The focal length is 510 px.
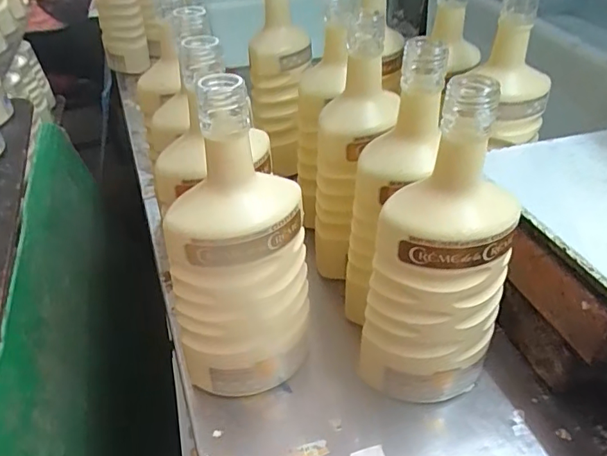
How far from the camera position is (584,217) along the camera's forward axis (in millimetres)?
408

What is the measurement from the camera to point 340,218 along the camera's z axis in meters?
0.492

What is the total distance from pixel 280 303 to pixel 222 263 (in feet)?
0.202

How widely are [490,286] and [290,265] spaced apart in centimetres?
14.3

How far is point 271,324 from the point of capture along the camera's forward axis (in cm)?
39.3

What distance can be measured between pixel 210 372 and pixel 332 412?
105 mm

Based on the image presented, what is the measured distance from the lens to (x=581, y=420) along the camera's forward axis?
40.6 centimetres

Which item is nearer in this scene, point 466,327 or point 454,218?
point 454,218

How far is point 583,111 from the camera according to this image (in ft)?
1.903

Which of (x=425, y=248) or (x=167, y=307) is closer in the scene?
(x=425, y=248)

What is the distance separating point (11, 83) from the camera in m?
1.007

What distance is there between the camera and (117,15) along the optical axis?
2.430 ft

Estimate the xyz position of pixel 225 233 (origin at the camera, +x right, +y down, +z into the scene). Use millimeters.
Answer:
(-52, 4, 342)

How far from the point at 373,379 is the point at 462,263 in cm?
14.0

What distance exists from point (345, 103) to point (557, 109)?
0.911 ft

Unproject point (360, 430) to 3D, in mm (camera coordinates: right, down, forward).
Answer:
(45, 160, 407)

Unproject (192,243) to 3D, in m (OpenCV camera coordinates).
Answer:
(-0.073, 0.010, 0.339)

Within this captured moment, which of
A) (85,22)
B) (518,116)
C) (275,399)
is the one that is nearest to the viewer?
(275,399)

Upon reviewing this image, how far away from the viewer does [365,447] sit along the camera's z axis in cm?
39.5

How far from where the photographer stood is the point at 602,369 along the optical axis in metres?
0.414

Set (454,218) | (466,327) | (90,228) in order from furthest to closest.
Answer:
(90,228)
(466,327)
(454,218)

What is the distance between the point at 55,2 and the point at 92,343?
2.494ft

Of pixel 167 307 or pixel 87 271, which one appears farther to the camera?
pixel 87 271
